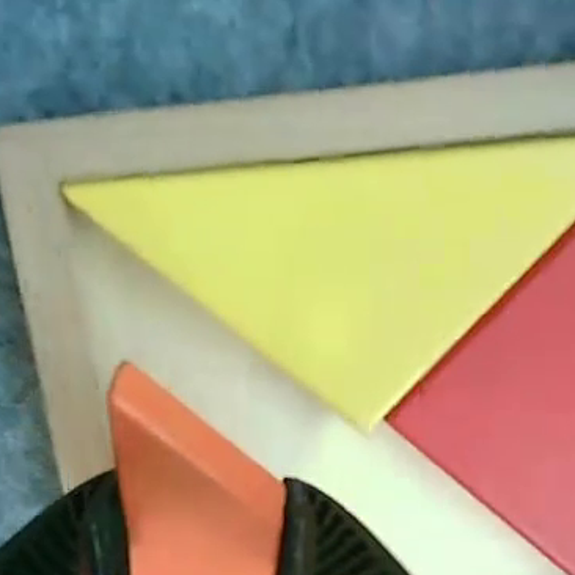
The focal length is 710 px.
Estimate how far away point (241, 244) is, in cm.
11.5
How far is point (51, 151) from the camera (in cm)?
10.9
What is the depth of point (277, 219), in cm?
11.4
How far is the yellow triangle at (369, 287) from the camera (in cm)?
12.5
